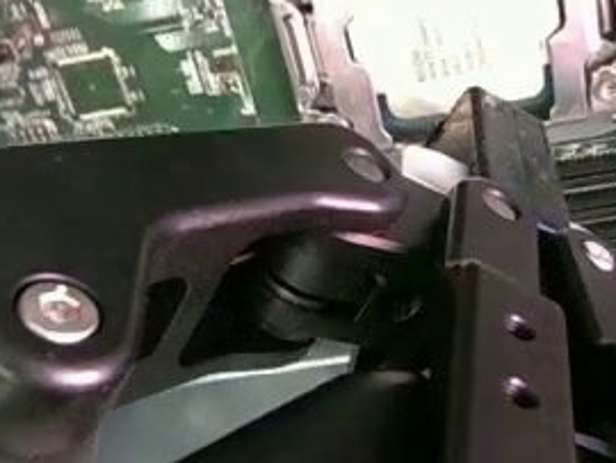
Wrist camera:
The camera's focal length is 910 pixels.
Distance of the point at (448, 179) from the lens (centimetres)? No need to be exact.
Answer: 13
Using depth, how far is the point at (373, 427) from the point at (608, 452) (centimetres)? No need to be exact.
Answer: 3
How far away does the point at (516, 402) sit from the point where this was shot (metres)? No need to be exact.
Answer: 0.09
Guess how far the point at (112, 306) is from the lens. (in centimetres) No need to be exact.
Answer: 8
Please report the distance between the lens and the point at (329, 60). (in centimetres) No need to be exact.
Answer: 22
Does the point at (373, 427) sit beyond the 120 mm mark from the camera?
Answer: no
